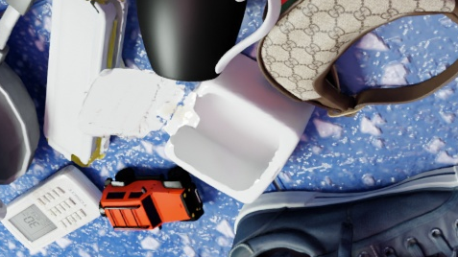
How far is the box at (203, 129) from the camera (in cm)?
74.3
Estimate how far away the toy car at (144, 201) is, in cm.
84.3
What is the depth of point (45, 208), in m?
0.92
